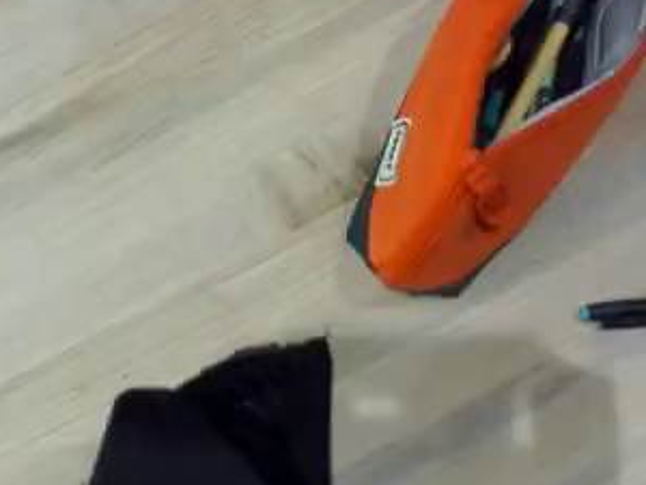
How far does the camera sit from the bag at 479,121? Roughly is fine.
0.42 m
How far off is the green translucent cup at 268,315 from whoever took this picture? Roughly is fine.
Not visible
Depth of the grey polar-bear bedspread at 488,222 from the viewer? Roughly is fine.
No grey polar-bear bedspread visible
